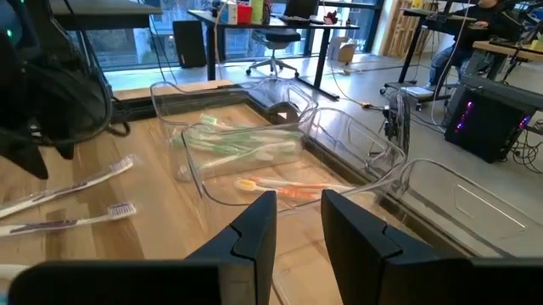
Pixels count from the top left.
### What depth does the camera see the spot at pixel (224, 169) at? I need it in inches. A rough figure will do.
17 inches

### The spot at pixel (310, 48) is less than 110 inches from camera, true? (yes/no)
no

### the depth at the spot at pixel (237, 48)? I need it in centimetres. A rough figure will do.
368 centimetres

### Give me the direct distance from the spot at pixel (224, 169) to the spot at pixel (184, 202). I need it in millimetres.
87 millimetres

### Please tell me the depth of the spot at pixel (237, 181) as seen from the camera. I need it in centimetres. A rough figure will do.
42 centimetres

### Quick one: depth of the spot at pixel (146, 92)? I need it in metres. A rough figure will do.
0.67 metres

